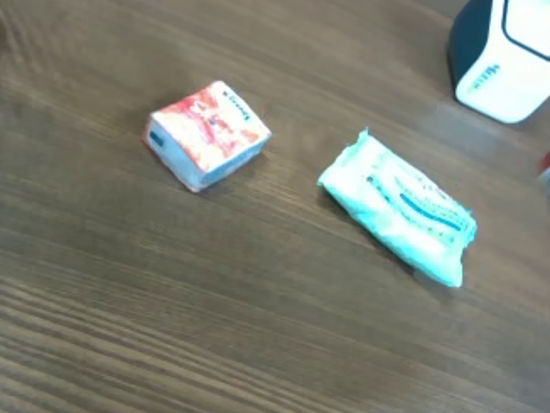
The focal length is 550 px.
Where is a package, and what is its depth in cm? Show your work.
Location: (390, 198)
Opposite edges: (339, 156), (462, 257)
Span in pixels = √((462 - 339)² + (257 - 156)²) = 159 px
Real span ≈ 11.1 cm
Depth = focal length · real span / span in pixels = 550 · 11.1 / 159 = 38.4 cm
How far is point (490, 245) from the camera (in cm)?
45.3
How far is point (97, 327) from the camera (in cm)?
29.1
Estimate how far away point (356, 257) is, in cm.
38.8
